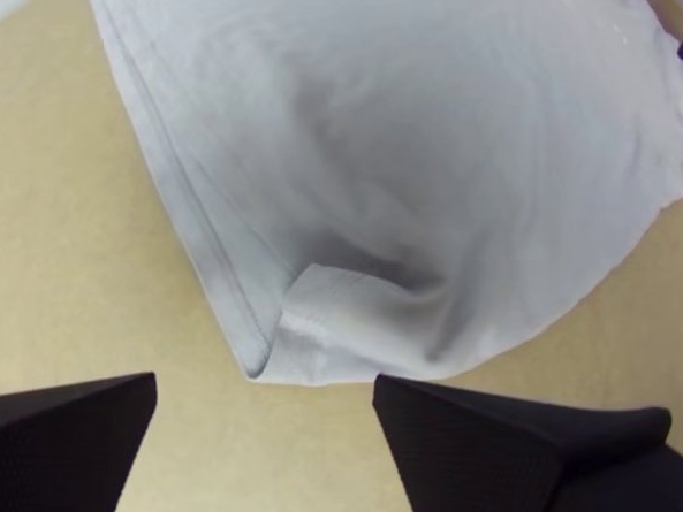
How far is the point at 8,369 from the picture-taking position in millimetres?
163

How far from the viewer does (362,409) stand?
179mm

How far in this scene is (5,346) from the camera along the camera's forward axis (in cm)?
16.7

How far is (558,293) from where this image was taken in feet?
0.68

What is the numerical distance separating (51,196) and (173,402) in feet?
0.51

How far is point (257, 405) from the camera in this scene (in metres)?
0.17

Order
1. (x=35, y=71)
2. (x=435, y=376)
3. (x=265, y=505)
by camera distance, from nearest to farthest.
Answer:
(x=265, y=505) → (x=435, y=376) → (x=35, y=71)

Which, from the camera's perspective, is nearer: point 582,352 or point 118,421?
point 118,421

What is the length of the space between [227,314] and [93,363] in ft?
0.26

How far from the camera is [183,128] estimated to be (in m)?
0.22

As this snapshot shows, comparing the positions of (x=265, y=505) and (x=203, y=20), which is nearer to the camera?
(x=265, y=505)

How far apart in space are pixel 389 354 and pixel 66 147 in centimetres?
24.0

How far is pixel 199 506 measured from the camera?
155mm

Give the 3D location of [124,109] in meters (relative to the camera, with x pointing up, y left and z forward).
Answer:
(0.102, 0.139, 0.225)

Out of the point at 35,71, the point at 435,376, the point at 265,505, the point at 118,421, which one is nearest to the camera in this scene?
the point at 118,421

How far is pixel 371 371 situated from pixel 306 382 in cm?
3.1

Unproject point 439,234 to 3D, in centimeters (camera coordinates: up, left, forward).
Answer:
(1.2, -5.3, 21.0)

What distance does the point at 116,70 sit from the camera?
23.7 centimetres

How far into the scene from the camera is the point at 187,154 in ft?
0.70

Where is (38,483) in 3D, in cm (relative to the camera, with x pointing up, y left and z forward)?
(-3.8, 4.8, 4.3)

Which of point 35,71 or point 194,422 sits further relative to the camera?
point 35,71

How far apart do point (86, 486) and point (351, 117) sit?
0.22 metres

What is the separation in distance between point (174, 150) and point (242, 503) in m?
0.20
